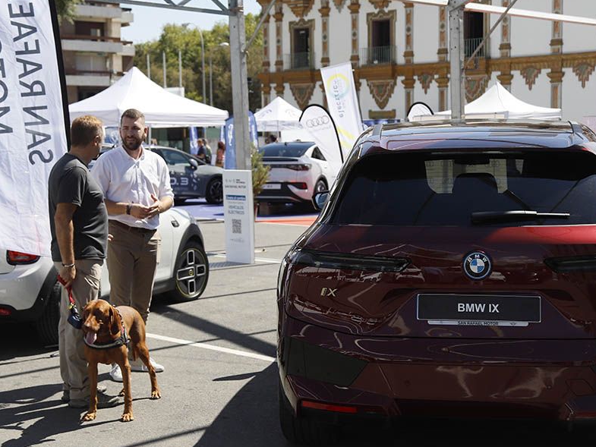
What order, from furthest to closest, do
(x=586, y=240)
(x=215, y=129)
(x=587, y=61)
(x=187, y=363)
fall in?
(x=215, y=129) → (x=587, y=61) → (x=187, y=363) → (x=586, y=240)

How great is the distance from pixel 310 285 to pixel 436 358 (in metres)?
0.66

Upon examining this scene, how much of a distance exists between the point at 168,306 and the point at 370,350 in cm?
584

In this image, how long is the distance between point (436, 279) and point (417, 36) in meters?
49.6

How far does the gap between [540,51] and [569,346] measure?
46.3m

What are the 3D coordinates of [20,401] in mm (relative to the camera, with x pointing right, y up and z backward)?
(-1804, -1154, -6187)

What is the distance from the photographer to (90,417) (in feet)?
18.7

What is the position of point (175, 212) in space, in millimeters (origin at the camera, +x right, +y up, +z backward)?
(-1249, 117, -9681)

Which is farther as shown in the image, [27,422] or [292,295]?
[27,422]

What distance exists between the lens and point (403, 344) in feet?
13.3

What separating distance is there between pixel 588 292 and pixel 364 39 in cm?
5148

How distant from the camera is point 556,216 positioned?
417cm

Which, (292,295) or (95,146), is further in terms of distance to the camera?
(95,146)

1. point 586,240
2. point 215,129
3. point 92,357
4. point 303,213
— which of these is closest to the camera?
point 586,240

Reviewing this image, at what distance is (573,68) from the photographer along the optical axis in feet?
154

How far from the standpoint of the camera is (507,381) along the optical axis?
156 inches

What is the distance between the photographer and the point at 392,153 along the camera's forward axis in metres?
4.53

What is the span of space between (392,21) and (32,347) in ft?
156

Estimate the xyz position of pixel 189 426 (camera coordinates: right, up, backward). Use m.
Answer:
(-0.63, -1.17, -5.47)

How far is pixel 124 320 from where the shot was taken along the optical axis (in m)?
5.86

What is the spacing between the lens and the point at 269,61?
5906 centimetres

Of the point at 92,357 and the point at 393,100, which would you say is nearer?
the point at 92,357

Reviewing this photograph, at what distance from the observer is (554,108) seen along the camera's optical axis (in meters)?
47.4
